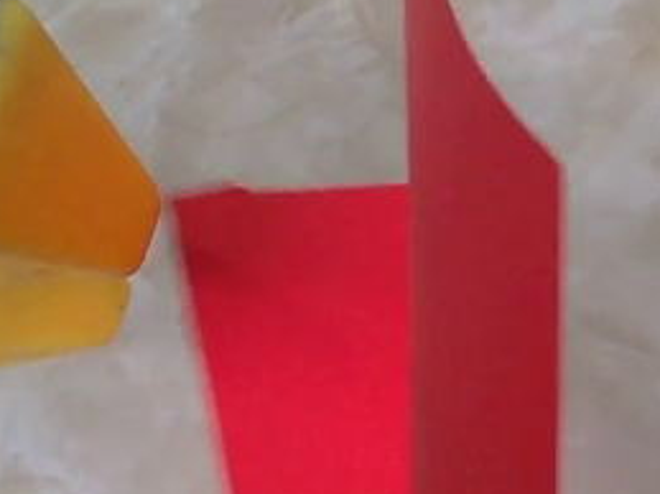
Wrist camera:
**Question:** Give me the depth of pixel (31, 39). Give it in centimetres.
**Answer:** 12.1 cm

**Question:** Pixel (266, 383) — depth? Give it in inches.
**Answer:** 11.0 in

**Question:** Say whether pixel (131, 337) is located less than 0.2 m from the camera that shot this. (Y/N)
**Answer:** N

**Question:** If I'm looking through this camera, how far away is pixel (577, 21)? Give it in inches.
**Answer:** 12.8 in

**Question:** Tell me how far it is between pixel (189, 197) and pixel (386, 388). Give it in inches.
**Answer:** 4.8 in

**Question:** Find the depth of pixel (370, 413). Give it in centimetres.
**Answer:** 25.7 cm

